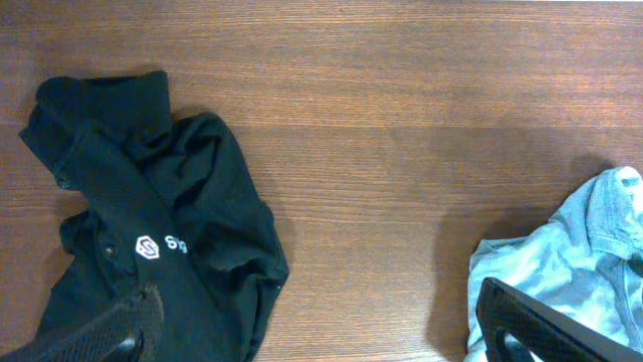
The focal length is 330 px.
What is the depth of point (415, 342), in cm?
34.1
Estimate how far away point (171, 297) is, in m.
0.280
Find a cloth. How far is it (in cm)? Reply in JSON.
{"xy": [173, 230], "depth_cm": 28.7}
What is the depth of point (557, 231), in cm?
32.0
